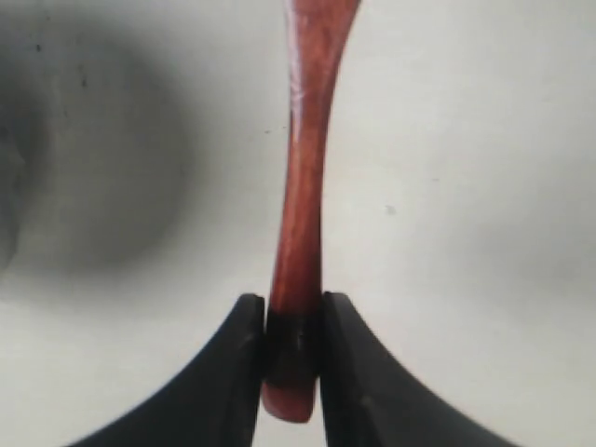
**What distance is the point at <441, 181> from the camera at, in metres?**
0.195 m

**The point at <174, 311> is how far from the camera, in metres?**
0.215 m

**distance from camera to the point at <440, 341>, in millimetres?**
224 mm

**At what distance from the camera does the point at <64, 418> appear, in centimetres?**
23.3 cm

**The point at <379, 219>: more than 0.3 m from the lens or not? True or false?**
false

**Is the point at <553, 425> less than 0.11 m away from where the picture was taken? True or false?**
false

